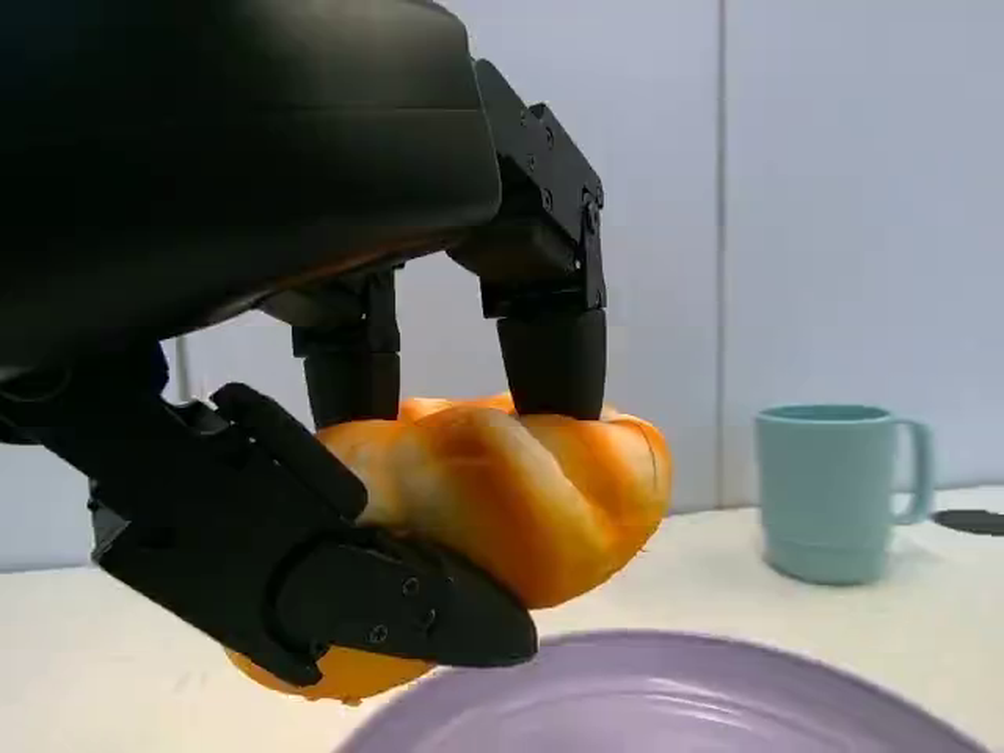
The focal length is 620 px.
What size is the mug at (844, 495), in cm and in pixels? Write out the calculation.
True size ≈ 10.3 cm
Opposite edges: (844, 405), (844, 585)
Size in the image = 585 − 405 = 180 px
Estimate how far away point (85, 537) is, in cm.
41.6
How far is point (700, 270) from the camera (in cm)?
41.7
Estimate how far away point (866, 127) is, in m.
0.41
